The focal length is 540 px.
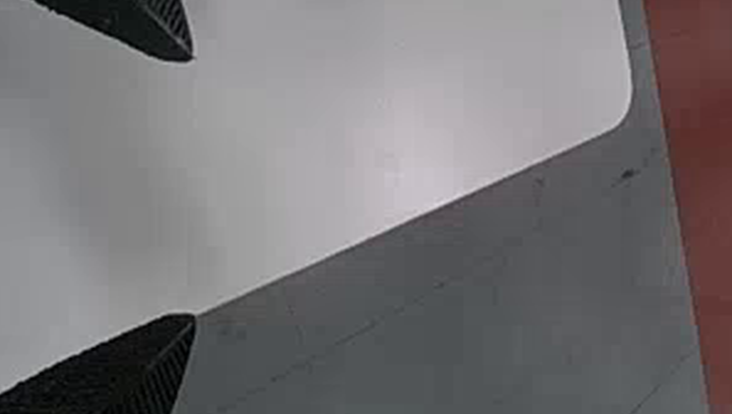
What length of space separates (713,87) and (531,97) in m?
2.32

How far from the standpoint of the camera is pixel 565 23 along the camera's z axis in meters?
0.37

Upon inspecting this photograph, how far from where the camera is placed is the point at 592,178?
1.70 meters

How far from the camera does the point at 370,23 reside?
281 mm

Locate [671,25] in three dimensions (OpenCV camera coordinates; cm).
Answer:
(119.1, -70.6, 197.2)

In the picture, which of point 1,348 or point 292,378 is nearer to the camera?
point 1,348

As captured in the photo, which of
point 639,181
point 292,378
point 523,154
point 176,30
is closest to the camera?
point 176,30

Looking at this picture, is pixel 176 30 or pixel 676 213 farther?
pixel 676 213

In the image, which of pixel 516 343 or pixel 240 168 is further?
pixel 516 343

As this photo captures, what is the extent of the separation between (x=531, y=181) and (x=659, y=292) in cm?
84.4

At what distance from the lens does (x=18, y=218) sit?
205 mm

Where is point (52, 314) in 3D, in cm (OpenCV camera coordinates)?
(-11.9, 4.1, 21.2)

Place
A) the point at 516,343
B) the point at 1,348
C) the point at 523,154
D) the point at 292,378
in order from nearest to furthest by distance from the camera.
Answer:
1. the point at 1,348
2. the point at 523,154
3. the point at 292,378
4. the point at 516,343

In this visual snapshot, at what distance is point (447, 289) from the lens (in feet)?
4.49

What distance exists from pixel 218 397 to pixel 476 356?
0.69 metres

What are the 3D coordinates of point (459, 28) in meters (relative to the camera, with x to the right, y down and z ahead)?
(0.056, -0.107, 0.314)

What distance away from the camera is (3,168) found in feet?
0.66

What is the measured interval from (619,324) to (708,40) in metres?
1.30

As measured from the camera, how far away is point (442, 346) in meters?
1.37

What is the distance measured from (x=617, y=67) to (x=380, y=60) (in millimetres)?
222

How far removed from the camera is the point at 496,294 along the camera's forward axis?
1.47 m

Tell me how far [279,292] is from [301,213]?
885 millimetres

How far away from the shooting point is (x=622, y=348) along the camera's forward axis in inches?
71.70
